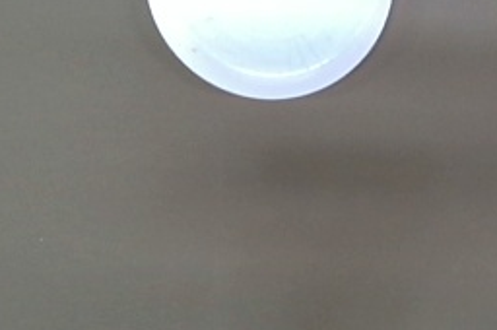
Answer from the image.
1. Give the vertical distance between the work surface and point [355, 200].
0.0 cm
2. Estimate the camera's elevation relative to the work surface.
57.8 cm
